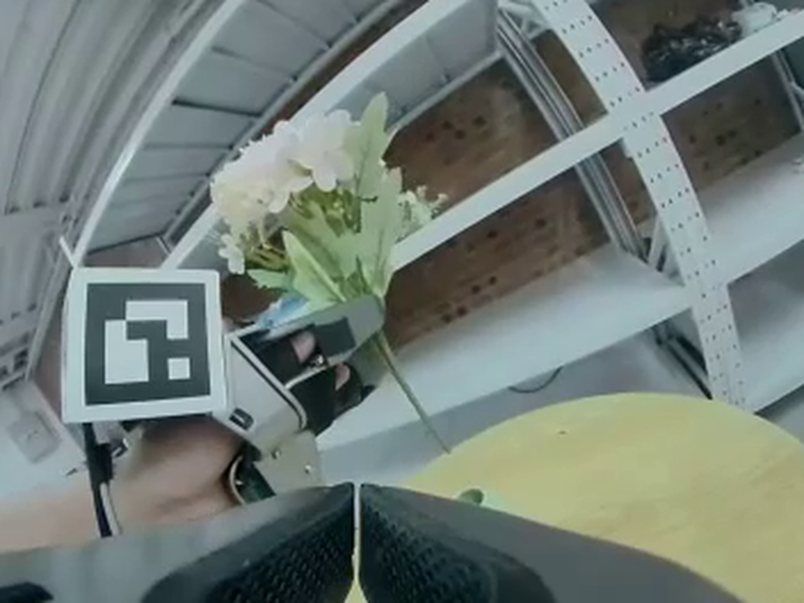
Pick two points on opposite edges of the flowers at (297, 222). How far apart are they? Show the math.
True size ≈ 13.9 cm
Opposite edges: (220, 245), (408, 190)
Apparent size = √((408 - 220)² + (245 - 190)²) = 196 px
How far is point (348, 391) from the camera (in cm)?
128.4
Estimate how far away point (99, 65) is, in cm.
143.5
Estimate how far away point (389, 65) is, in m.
0.70
